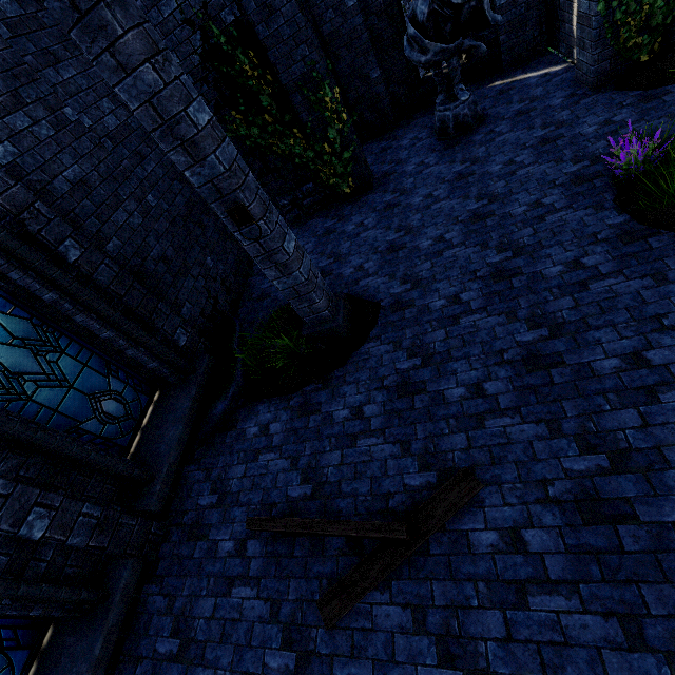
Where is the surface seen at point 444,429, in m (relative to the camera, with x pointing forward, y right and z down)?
(3.78, 1.20, 1.03)

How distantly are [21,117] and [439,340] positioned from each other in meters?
6.25

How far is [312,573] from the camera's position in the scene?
3.50m

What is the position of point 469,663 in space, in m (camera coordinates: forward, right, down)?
(2.59, 1.02, 2.51)

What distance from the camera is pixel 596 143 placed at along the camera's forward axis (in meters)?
5.46

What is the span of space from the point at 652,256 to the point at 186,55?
8388 millimetres

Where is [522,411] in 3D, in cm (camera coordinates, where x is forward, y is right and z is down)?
(352, 193, 77)

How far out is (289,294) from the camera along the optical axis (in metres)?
4.68

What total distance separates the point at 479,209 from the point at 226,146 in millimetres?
4285

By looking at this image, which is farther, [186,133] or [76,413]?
[76,413]

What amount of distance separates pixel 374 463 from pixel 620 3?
26.7 ft

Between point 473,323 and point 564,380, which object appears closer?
point 564,380

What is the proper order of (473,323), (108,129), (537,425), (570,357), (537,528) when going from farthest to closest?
(108,129), (473,323), (570,357), (537,425), (537,528)

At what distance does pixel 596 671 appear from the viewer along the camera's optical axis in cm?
230

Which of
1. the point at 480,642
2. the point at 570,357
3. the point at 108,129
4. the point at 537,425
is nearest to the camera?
the point at 480,642

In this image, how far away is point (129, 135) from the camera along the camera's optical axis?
19.7 feet

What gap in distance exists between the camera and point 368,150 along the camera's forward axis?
9617 mm

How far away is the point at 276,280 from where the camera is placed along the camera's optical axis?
4.49 metres

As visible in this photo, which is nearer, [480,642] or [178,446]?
[480,642]

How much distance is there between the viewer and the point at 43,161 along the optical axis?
4547 mm

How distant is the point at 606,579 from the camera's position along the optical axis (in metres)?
2.53

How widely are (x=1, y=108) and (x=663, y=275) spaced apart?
8134mm

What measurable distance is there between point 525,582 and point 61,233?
639cm
